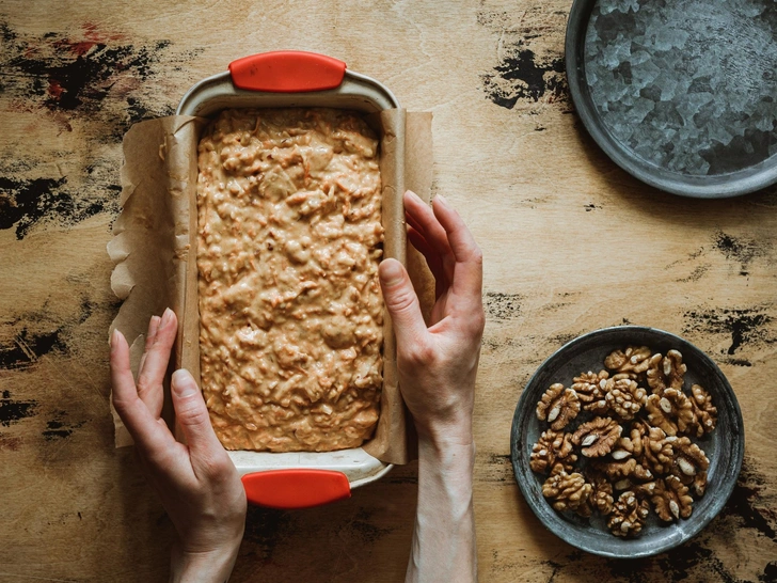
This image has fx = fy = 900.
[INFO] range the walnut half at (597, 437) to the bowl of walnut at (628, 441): 0.9 inches
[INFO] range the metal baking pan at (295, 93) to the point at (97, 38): 6.6 inches
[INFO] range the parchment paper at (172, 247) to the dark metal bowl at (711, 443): 15.7 inches
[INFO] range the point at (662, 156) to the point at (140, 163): 14.3 inches
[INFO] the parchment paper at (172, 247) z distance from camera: 22.5 inches
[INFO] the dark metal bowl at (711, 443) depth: 25.4 inches
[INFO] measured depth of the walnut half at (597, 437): 24.8 inches
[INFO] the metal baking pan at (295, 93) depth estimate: 22.4 inches
